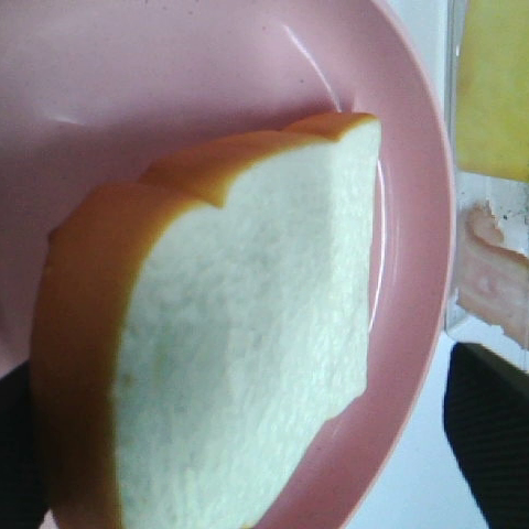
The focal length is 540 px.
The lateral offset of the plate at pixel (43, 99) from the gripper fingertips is 5.0 cm to the left.
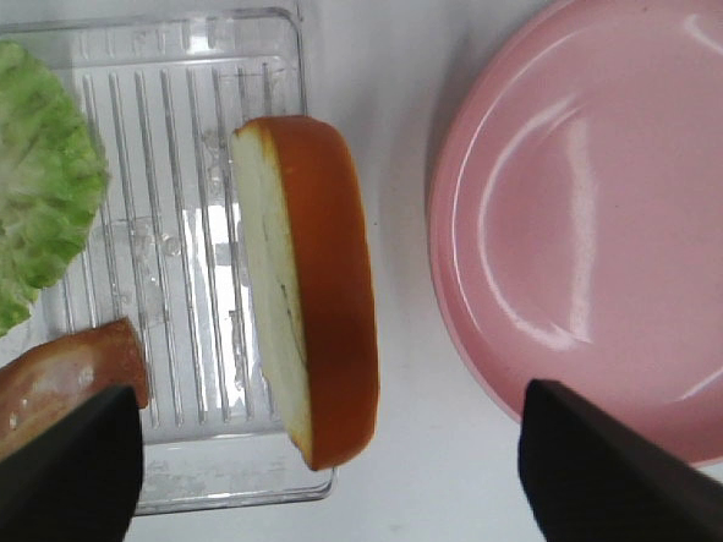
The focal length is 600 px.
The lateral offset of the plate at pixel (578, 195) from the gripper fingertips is 11.5 cm to the right.
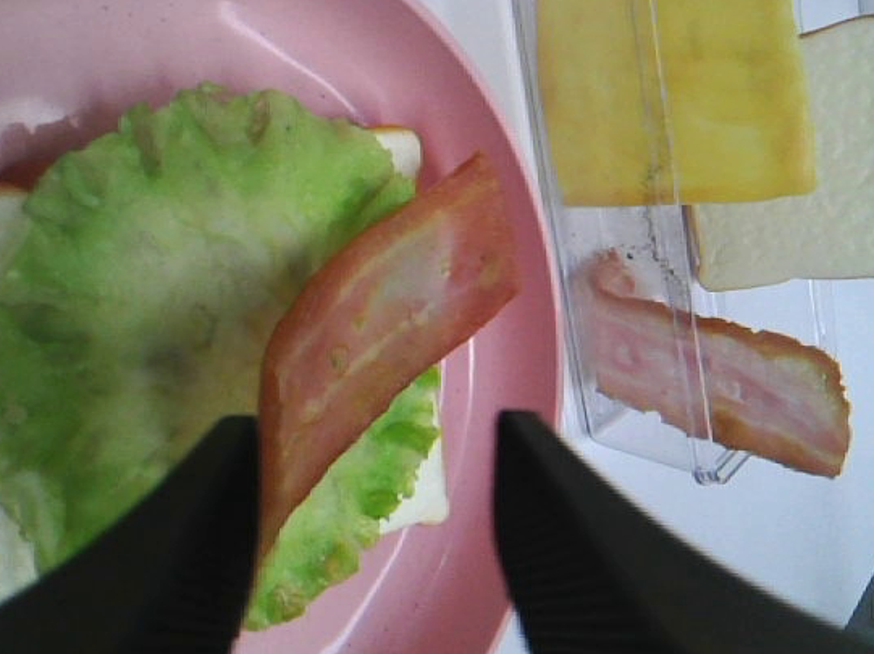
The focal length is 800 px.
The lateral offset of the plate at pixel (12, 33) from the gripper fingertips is 6.8 cm to the left.
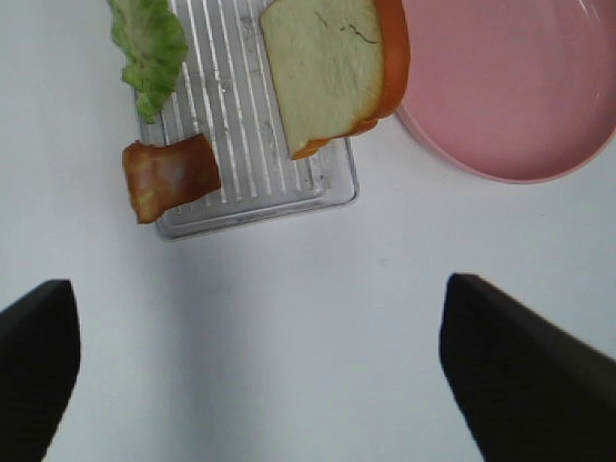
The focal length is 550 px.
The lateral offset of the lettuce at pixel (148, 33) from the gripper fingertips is 7.2 cm to the left.
